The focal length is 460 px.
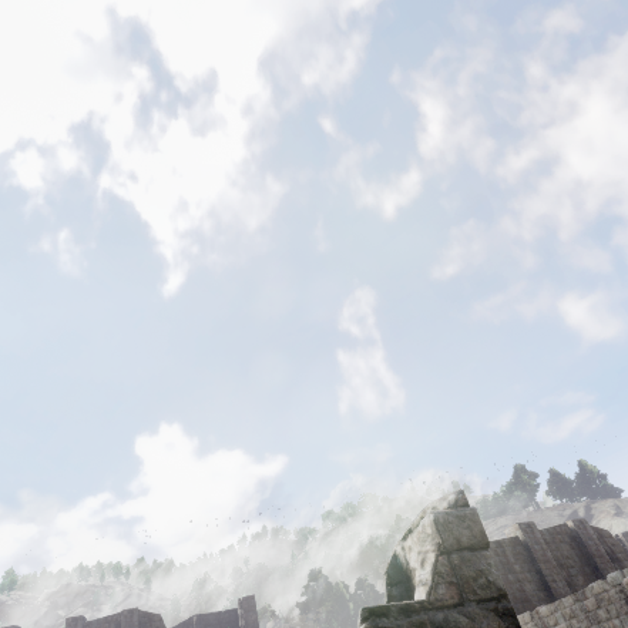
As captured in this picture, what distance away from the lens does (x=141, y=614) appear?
3560 centimetres

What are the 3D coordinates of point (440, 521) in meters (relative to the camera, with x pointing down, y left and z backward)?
(1.78, -1.04, -3.70)

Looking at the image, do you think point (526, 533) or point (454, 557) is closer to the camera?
point (454, 557)

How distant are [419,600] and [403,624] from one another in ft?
0.76

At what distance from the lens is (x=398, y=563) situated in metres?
4.39

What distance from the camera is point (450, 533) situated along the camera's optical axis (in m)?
3.65

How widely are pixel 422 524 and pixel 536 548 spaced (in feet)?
92.9

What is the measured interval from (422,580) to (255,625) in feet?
151

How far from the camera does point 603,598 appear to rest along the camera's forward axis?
55.8ft

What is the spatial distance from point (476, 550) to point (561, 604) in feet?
66.2

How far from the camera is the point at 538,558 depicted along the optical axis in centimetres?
2591

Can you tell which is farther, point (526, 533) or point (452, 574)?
point (526, 533)

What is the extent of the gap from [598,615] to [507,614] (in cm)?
1916

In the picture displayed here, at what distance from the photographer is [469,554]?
11.8 feet

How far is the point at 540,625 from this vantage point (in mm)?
19343

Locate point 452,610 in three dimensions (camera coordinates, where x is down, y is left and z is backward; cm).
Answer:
(220, -100, -321)

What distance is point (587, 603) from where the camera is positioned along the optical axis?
17506mm

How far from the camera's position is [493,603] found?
3.35m

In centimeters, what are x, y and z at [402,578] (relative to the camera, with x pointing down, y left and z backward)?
(264, -85, -429)

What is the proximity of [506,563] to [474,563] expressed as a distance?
2702cm
